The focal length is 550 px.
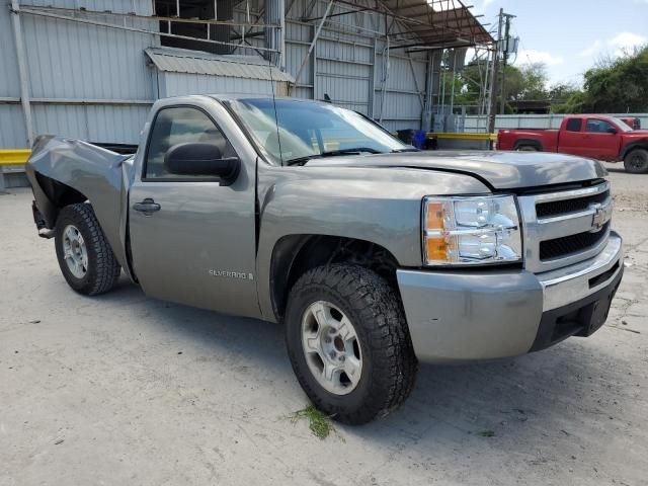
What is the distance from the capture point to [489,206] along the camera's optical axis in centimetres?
239

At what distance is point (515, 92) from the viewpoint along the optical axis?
2963 inches

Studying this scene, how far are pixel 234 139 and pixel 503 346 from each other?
1937 mm

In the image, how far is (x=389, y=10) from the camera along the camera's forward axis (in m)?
19.3

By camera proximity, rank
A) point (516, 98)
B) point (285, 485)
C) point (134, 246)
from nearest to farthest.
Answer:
point (285, 485), point (134, 246), point (516, 98)

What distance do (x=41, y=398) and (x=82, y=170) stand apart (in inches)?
80.5

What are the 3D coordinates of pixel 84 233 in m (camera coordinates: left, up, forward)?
(2.01, 0.08, 4.62)

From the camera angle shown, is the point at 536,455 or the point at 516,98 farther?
the point at 516,98

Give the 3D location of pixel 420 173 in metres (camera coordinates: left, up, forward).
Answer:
(-0.45, 0.32, 2.55)

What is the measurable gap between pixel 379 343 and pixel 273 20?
15.3 m

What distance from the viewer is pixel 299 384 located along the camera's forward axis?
318cm

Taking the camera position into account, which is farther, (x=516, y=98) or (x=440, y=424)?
(x=516, y=98)

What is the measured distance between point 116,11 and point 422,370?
1228 cm

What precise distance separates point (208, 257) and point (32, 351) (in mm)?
1475

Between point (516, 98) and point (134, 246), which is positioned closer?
point (134, 246)

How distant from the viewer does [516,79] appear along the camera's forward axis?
7375 centimetres

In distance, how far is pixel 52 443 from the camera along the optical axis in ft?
8.82

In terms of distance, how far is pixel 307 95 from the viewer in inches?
776

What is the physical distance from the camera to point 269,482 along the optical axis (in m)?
2.40

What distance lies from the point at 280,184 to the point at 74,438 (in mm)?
1649

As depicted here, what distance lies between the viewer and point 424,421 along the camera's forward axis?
9.49 feet

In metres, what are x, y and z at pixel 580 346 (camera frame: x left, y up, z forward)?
(-1.80, -0.73, 3.87)

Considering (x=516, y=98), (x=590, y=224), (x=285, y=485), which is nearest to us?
(x=285, y=485)
